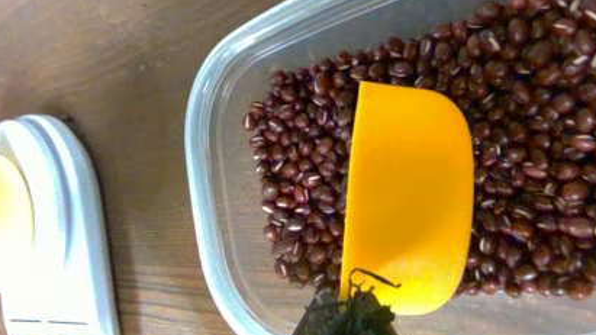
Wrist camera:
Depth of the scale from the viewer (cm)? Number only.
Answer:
33.7
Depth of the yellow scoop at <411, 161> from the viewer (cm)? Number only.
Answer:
12.0
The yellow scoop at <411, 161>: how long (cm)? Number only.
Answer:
6.1
